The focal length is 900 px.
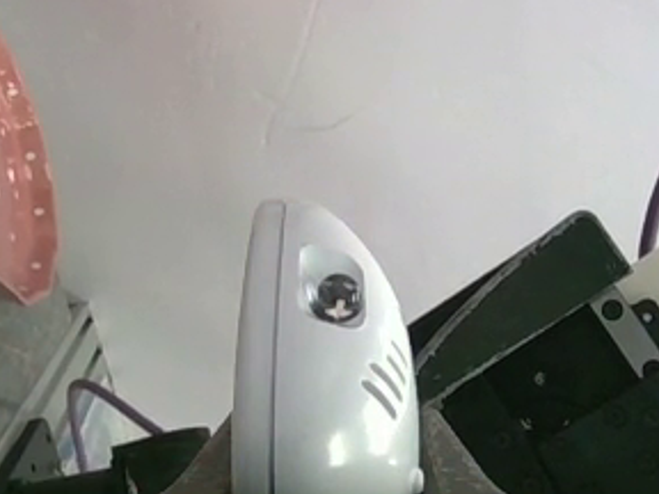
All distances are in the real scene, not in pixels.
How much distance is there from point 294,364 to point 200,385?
77.3cm

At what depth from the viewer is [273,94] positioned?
29.87 inches

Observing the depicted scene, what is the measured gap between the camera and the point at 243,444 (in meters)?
0.09

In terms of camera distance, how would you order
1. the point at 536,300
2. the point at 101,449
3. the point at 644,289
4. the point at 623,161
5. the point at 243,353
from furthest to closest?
the point at 623,161
the point at 101,449
the point at 644,289
the point at 536,300
the point at 243,353

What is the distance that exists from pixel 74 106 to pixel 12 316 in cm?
21.3

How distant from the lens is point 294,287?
94 mm

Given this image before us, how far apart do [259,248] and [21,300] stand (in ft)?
1.65

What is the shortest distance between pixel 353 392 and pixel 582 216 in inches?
6.37

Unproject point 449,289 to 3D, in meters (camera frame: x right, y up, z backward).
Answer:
(0.111, -0.040, -0.826)

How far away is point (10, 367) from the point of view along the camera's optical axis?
58.5 centimetres

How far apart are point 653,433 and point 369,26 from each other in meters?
0.56

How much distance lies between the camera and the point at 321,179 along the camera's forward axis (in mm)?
786

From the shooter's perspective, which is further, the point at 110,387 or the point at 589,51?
the point at 110,387

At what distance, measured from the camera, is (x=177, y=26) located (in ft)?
2.41

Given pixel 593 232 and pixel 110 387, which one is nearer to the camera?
pixel 593 232

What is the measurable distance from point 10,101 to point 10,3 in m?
0.12

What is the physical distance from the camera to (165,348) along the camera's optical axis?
2.715 feet

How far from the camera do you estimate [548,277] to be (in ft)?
0.77

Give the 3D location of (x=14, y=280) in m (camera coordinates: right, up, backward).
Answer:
(-0.206, -0.022, -0.591)

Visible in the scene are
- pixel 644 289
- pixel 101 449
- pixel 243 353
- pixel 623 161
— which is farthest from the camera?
pixel 623 161

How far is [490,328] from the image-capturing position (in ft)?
0.75

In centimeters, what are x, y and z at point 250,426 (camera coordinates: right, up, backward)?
(-0.8, -1.7, -8.6)

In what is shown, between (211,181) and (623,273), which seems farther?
(211,181)
